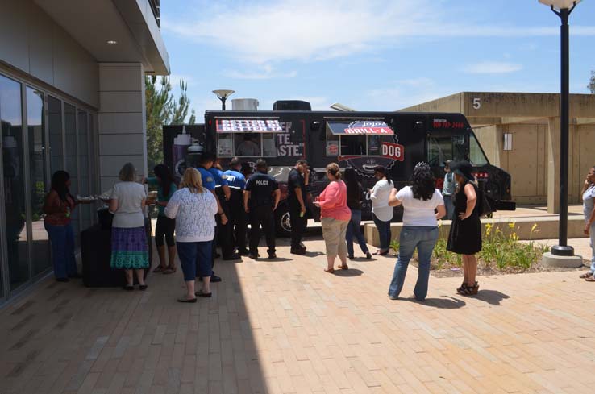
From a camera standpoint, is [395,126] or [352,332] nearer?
[352,332]

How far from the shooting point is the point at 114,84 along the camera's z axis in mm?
12016

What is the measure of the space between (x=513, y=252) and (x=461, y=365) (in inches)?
186

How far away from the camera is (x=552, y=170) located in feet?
57.4

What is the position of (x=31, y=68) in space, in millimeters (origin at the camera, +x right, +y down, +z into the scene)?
(-3625, -1760, 7609)

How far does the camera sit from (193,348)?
517 centimetres

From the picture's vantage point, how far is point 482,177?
1290cm

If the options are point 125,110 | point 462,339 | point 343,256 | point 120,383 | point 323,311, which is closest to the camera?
point 120,383

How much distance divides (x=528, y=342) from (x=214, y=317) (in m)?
3.24

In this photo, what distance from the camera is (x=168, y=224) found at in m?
8.45

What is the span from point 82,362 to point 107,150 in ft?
26.1

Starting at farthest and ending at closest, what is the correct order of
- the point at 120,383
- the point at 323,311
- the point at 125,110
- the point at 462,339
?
the point at 125,110, the point at 323,311, the point at 462,339, the point at 120,383

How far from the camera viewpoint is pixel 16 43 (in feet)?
23.2

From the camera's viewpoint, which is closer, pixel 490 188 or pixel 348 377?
pixel 348 377

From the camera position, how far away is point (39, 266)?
26.5 ft

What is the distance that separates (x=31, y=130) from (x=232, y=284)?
3.56 metres

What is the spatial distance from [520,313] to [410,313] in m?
1.23

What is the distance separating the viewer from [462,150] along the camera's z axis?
12867 millimetres

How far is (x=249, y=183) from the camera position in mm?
9562

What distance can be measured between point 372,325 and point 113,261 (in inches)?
137

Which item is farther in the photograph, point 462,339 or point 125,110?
point 125,110

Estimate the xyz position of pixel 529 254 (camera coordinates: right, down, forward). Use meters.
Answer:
(3.82, 0.94, 9.20)

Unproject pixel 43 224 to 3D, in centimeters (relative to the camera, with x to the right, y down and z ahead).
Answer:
(-364, 39, 797)
